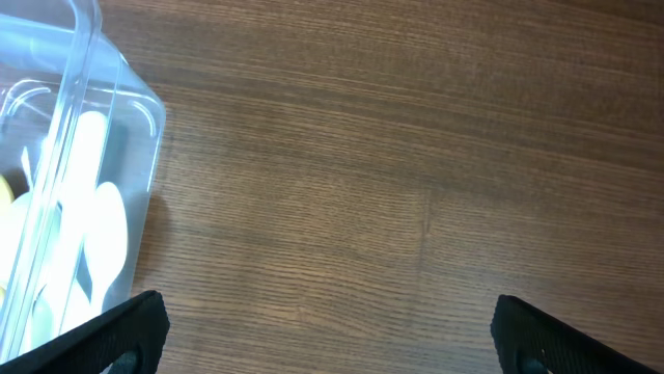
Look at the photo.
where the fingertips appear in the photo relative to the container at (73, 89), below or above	below
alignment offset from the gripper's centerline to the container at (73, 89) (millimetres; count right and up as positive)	[-101, 51]
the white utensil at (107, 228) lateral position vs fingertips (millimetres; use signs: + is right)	-132
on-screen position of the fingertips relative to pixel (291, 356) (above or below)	above
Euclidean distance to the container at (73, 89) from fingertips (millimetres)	129
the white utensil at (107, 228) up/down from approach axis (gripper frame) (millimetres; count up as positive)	-34
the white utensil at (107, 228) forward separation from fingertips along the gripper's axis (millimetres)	97
